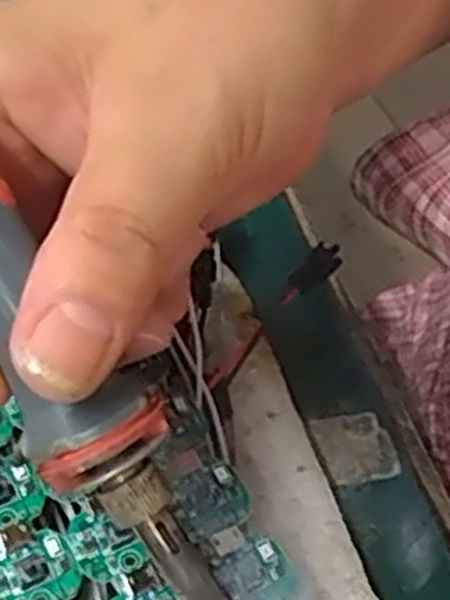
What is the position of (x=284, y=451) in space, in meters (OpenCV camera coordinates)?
(0.016, 0.041, 0.248)

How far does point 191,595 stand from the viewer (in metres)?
0.18

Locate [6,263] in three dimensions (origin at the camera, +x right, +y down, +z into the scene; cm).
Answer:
(-3.9, -0.6, 16.3)

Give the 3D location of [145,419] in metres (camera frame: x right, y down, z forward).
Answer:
(-0.014, 0.022, 0.164)

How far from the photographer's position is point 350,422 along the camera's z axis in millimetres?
267

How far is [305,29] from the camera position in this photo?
7.22 inches

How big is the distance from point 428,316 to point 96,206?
0.28m

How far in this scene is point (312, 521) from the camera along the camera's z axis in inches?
9.15

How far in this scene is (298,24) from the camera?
182mm

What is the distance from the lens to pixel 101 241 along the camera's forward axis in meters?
0.16

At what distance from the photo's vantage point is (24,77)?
0.577 ft

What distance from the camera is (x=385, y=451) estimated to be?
0.26m

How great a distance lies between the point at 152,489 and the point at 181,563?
0.02 meters

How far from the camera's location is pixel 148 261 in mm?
159
